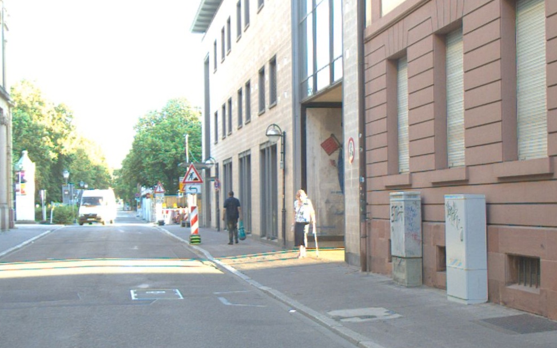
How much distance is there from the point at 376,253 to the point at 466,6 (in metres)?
6.16

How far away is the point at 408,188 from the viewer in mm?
16815

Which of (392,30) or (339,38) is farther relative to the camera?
(339,38)

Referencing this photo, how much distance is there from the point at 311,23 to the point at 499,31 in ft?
43.8

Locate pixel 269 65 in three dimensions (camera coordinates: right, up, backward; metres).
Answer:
(-0.33, 3.56, -31.97)

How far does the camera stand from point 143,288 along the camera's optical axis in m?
17.0

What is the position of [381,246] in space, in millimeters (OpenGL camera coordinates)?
(2029, -1370, -18257)

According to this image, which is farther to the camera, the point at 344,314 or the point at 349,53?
the point at 349,53

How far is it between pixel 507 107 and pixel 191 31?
147ft

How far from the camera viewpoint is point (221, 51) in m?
46.3

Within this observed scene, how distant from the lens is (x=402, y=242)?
16.0 m

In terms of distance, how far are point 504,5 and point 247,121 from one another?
80.9 ft

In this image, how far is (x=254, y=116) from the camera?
3528cm

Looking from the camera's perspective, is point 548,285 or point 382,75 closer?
point 548,285

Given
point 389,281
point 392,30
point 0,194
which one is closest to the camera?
point 389,281

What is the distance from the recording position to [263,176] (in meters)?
34.2

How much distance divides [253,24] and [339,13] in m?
14.0

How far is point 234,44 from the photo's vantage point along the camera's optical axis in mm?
40765

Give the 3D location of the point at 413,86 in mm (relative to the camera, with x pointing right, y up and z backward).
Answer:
(2387, 1482, -16485)

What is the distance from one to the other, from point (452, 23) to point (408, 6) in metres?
1.99

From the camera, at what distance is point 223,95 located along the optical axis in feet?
147

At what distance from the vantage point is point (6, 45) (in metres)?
54.0

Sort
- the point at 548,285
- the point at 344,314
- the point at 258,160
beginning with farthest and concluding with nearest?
the point at 258,160 > the point at 344,314 > the point at 548,285
